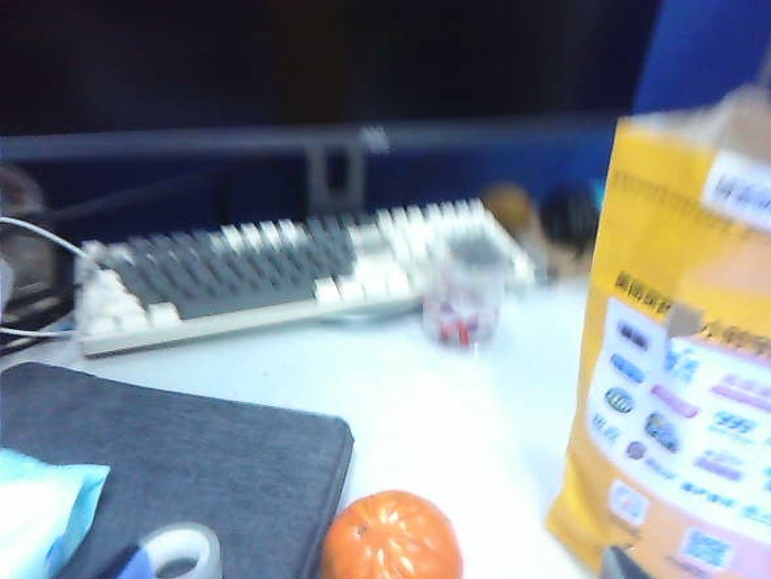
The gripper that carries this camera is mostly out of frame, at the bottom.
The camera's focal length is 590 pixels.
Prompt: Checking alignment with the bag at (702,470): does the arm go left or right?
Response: Right

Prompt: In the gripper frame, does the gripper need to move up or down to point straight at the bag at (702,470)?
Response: Down

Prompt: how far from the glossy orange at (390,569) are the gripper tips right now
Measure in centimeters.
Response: 21.6 cm

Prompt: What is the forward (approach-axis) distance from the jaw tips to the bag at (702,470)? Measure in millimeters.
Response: 135 mm

